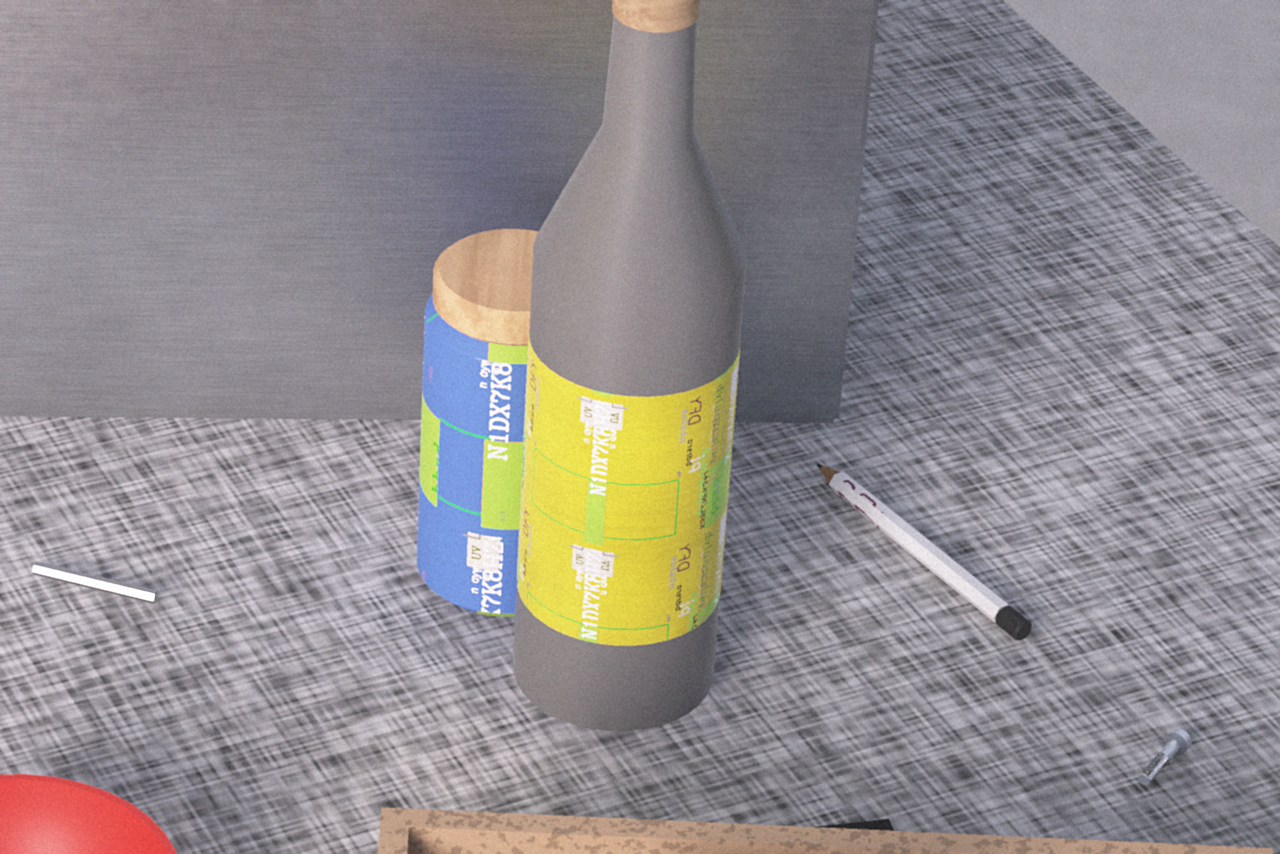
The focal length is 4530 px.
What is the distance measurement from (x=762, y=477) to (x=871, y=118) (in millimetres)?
295

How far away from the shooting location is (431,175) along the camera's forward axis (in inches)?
69.96

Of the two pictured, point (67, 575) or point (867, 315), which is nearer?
point (67, 575)

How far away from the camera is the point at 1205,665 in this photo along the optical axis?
5.689 ft

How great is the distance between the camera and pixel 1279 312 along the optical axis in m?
1.95

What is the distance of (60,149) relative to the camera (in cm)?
175.9

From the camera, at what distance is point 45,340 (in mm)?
1809

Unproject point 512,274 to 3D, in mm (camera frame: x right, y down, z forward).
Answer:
(-47, -56, 1676)

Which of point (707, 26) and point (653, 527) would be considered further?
point (707, 26)

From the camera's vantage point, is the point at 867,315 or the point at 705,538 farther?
the point at 867,315

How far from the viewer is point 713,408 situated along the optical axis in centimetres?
161.5

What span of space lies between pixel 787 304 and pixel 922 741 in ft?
0.72

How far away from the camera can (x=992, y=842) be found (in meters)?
1.52

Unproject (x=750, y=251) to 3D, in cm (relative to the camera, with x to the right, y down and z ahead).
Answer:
(4.4, -7.0, 180.7)

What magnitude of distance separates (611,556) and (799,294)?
223mm

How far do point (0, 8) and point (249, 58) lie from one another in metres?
0.10

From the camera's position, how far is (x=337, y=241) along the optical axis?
179.1 centimetres
